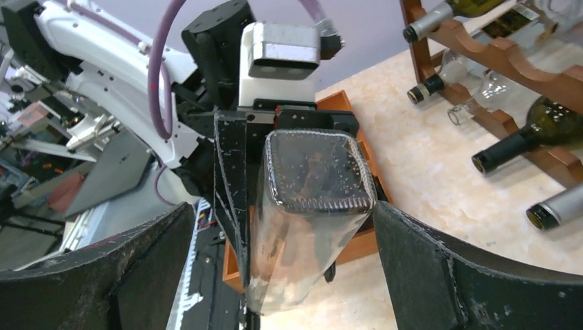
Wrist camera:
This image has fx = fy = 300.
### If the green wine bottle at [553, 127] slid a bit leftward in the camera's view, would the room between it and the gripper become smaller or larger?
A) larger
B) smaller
B)

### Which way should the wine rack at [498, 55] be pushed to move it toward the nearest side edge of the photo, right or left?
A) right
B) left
A)

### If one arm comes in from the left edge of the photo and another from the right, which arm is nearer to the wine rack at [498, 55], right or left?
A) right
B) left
A)

